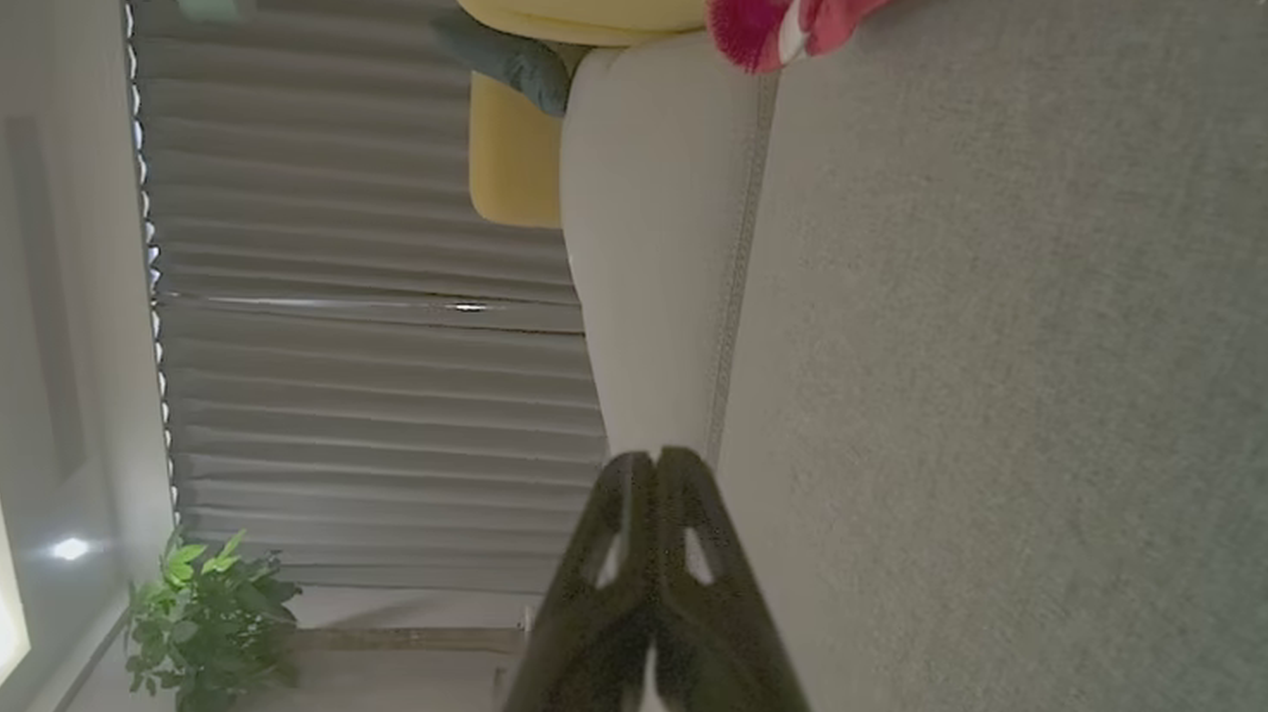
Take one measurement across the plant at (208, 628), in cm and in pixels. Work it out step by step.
True size ≈ 64.5 cm
Endpoints: (159, 566), (256, 690)
Apparent size = √((256 - 159)² + (690 - 566)²) = 157 px
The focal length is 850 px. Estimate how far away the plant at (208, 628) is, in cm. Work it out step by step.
Distance from the camera = focal length × true size / apparent size = 850 × 64.5 / 157 = 349.2 cm
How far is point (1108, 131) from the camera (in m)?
0.161
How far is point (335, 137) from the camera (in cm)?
359.3
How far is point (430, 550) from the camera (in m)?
4.383
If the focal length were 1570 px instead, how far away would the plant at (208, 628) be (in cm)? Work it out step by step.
Distance from the camera = focal length × true size / apparent size = 1570 × 64.5 / 157 = 645.0 cm
